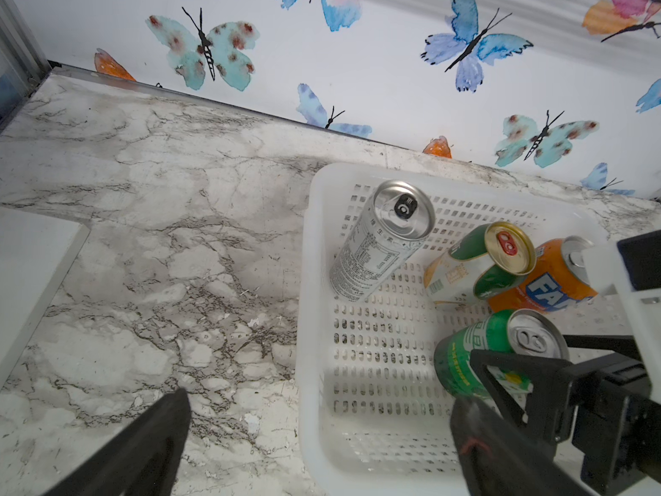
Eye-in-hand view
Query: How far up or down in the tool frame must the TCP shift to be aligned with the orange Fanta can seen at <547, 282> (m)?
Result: Go 0.072 m down.
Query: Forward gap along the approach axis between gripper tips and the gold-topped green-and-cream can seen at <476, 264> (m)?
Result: Approximately 0.178 m.
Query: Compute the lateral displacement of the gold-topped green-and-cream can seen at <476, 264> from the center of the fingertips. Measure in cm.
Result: It comes to 15.3 cm to the right.
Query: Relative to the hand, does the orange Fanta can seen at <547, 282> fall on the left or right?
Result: Pretty sure it's right.
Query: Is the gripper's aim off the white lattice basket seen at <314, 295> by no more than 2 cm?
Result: Nope
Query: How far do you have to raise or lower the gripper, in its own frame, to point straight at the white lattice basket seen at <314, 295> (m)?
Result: You'd move 0.046 m down.
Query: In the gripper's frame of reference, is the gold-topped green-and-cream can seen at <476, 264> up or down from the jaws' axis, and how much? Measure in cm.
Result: Go 5.1 cm down.
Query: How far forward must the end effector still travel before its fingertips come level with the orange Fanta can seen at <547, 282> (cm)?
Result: Around 17.9 cm forward.
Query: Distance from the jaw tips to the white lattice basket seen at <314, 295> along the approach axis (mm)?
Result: Something like 123 mm.
